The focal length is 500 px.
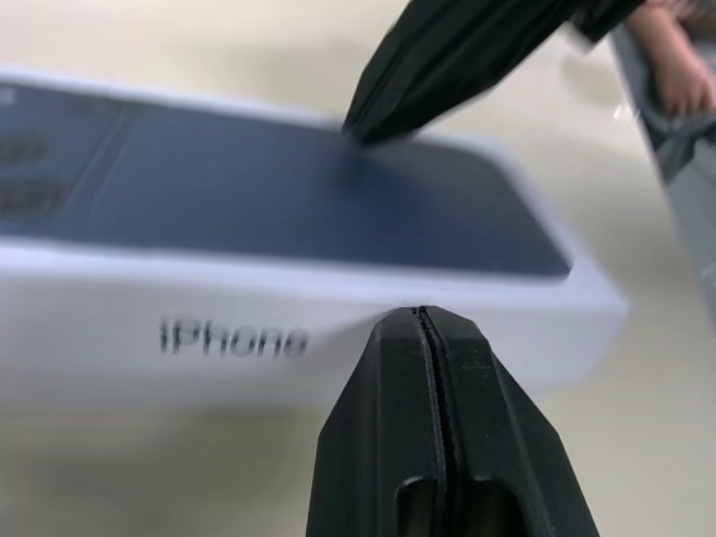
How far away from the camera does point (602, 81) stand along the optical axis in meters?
0.294

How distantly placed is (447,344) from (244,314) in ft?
0.126

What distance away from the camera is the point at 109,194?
4.23 inches

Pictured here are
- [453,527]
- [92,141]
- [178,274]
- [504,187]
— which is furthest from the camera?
[504,187]

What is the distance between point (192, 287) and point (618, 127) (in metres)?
0.255

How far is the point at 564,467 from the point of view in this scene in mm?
60

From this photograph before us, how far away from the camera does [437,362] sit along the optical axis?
7.2 centimetres

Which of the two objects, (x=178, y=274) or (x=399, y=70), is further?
(x=399, y=70)

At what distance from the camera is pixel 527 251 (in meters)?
0.122

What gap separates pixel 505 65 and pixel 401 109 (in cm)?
3.0

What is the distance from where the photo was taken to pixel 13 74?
13.7 centimetres

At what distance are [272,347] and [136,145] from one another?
0.065 m

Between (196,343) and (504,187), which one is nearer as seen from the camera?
(196,343)

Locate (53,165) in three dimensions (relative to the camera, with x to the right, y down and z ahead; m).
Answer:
(-0.067, -0.023, 0.112)

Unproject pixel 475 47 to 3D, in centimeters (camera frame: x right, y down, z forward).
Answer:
(3.0, -5.7, 12.8)

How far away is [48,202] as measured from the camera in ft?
0.336

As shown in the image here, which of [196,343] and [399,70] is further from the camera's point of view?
[399,70]

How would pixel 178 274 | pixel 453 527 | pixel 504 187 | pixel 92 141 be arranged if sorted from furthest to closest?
pixel 504 187 > pixel 92 141 > pixel 178 274 > pixel 453 527

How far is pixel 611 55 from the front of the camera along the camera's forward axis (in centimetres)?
32.1

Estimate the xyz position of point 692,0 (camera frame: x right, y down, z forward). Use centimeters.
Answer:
(8.7, -7.0, 12.7)

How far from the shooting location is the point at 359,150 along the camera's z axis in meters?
0.148
